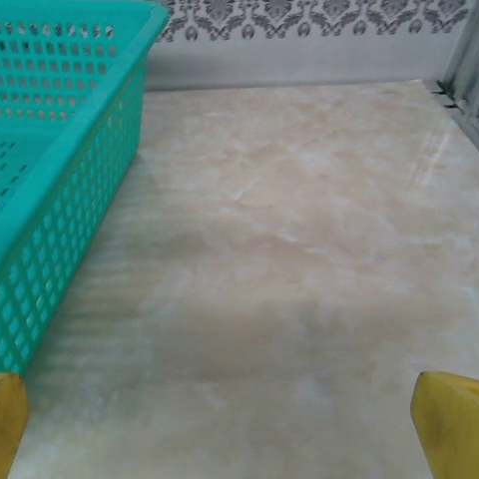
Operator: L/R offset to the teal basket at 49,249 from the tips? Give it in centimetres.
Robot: Left by 8.4 cm
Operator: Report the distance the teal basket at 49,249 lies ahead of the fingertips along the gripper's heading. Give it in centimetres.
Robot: Around 10.5 cm
